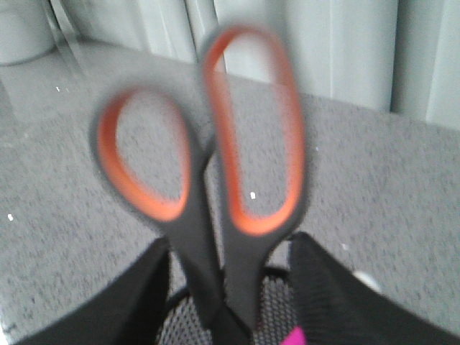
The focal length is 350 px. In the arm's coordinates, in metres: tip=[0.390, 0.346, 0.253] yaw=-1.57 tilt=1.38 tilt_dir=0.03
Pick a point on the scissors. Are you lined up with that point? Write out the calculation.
Scissors: at (227, 309)
Going straight down, the gripper lands at: (255, 340)
Offset right in the image ≈ -0.010 m
Offset up in the image ≈ 0.008 m
Image right, in the arm's axes = (cos(yaw), sin(yaw)) = (cos(-1.57), sin(-1.57)) = (0.001, -1.000)
Image up, in the arm's axes = (-sin(yaw), cos(yaw)) = (1.000, 0.001)
Move = offset right × image right + offset up × image up = -0.010 × (0.001, -1.000) + 0.008 × (1.000, 0.001) = (0.008, 0.010) m
Target = tip + move = (0.390, 0.346) + (0.008, 0.010) = (0.398, 0.356) m
Length of the move = √(0.008² + 0.010²) = 0.013 m
Lined up (within 0.02 m)? 0.013 < 0.02, so yes
